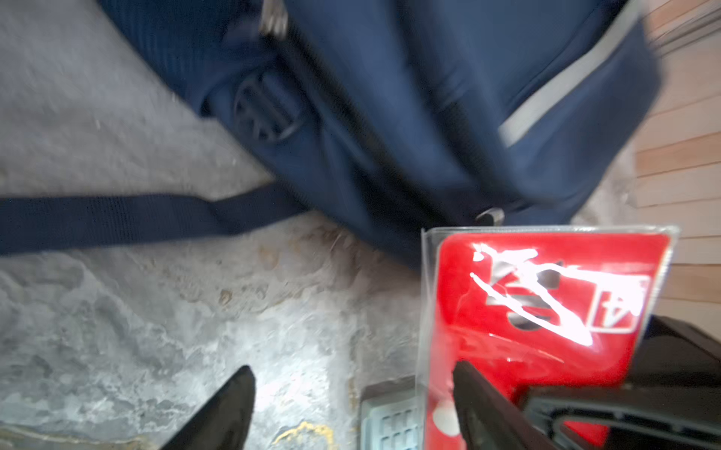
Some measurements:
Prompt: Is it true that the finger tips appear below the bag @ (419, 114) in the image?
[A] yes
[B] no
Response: A

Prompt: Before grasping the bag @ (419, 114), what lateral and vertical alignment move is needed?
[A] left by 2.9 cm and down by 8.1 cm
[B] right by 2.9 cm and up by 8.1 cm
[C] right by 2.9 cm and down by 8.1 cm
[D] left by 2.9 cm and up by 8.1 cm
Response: B

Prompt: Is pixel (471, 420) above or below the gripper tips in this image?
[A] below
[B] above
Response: A

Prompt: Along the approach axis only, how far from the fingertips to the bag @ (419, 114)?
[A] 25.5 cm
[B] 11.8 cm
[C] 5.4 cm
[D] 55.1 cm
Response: C

